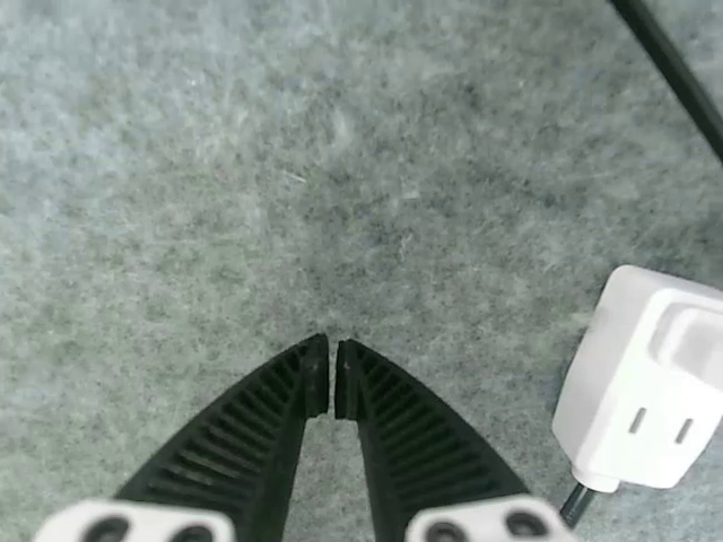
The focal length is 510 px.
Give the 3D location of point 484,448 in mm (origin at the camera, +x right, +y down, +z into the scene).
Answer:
(20, 32, 91)

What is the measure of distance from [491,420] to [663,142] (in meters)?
0.081

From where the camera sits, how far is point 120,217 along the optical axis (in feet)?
0.389

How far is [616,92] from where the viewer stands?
11.6 cm

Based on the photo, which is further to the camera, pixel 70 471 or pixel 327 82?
pixel 70 471

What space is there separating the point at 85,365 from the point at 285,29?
3.72 inches

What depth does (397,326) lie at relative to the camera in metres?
0.130

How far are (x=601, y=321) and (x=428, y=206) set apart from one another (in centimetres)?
5.1

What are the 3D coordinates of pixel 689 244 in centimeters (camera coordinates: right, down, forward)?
(7.9, -0.7, 12.7)

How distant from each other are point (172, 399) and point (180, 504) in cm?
5.9

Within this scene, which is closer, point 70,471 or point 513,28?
point 513,28

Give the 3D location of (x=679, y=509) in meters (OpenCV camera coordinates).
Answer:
(0.091, 0.070, 0.150)

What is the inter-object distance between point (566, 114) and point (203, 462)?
104 mm

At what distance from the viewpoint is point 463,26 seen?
0.362 ft

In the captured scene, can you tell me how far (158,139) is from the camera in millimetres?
114

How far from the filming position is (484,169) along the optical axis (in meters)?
0.119

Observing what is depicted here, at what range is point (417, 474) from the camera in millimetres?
87

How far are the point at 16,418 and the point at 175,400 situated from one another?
42 mm

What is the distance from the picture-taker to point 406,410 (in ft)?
0.335

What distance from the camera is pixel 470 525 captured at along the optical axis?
7.4 centimetres

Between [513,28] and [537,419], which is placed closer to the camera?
[513,28]
